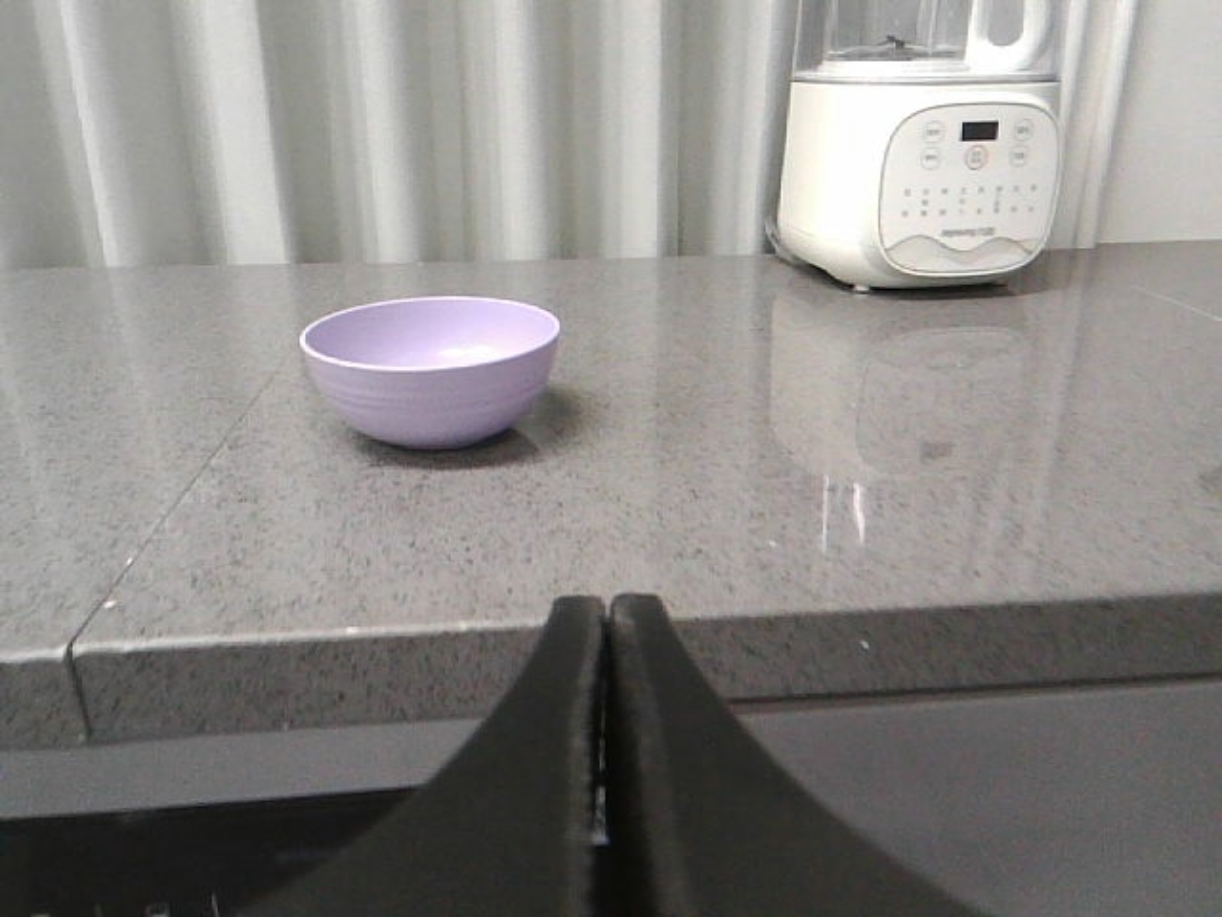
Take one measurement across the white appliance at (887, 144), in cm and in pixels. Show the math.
Physical size ≈ 21.5 cm
Endpoints: (787, 144), (1058, 144)
Size in pixels = 1058 - 787 = 271 px
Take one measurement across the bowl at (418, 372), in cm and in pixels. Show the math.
Physical size ≈ 11.6 cm
Endpoints: (310, 372), (548, 372)
Size in pixels = 548 - 310 = 238 px
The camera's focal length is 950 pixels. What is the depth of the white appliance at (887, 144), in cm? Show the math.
Depth = focal length * physical size / size in pixels = 950 * 21.5 / 271 = 75.4 cm
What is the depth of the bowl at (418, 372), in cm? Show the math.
Depth = focal length * physical size / size in pixels = 950 * 11.6 / 238 = 46.3 cm
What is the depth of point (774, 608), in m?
0.356
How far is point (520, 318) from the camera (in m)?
0.541
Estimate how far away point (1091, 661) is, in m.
0.379
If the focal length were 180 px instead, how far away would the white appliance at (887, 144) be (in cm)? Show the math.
Depth = focal length * physical size / size in pixels = 180 * 21.5 / 271 = 14.3 cm
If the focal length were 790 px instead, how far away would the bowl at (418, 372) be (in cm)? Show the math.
Depth = focal length * physical size / size in pixels = 790 * 11.6 / 238 = 38.5 cm
